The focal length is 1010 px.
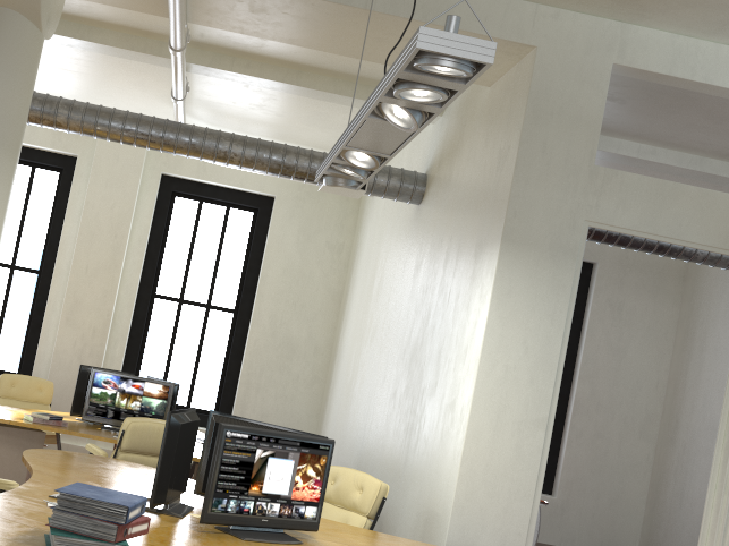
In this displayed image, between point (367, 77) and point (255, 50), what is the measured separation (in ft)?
3.53

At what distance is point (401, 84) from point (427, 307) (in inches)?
179

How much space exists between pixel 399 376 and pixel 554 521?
5897 mm

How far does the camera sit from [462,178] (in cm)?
851

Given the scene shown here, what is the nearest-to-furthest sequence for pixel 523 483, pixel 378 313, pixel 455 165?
1. pixel 523 483
2. pixel 455 165
3. pixel 378 313

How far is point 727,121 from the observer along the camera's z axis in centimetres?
908

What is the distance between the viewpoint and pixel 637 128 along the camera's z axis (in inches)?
381

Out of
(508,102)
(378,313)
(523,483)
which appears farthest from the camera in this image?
(378,313)

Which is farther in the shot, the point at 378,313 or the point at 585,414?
the point at 585,414

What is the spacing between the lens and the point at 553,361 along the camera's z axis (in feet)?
23.0

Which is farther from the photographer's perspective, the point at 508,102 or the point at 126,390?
the point at 126,390

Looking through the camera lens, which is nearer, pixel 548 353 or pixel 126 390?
pixel 548 353

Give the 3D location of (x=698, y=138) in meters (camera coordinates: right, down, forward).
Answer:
(3.03, -1.22, 9.69)

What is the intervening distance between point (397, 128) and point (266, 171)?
188 inches

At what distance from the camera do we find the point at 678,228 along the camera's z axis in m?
7.25

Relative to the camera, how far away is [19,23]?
6.86m

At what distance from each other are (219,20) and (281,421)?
705 centimetres

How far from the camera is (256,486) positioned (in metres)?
5.09

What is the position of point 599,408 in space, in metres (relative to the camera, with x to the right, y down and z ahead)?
(3.21, 1.88, 14.32)

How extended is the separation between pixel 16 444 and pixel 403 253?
4.22 m

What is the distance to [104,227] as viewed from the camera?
1307 centimetres

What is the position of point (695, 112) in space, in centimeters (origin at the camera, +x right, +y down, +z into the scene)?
(277, -135, 898)

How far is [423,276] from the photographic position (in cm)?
914
